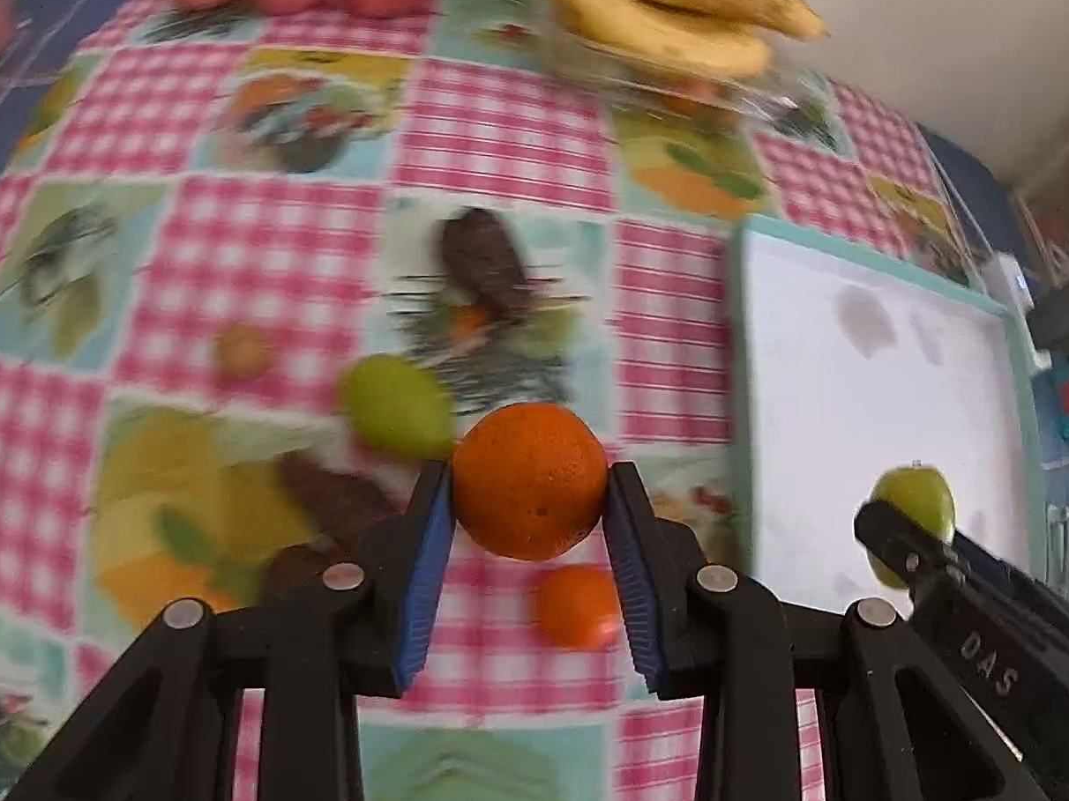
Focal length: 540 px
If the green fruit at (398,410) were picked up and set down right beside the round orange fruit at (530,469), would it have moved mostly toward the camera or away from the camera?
Toward the camera
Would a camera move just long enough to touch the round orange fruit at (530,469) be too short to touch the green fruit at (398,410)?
Yes
